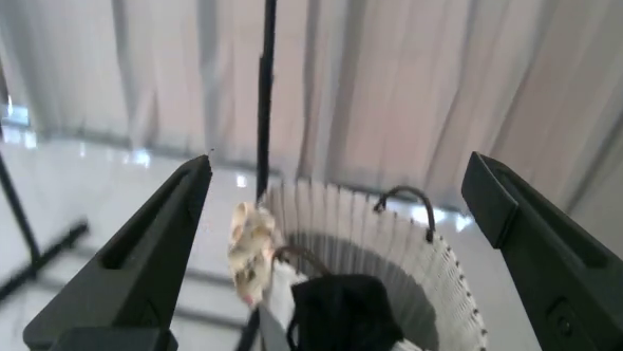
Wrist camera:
Depth-wise, of the spot at pixel (340, 335) and the spot at pixel (395, 257), the nearer is the spot at pixel (340, 335).
The spot at pixel (344, 116) is at a depth of 4.8 feet.
The estimated depth of the spot at pixel (0, 54) from the camera is 5.4 feet.
In camera coordinates, the spot at pixel (333, 170) has a depth of 5.2 feet.
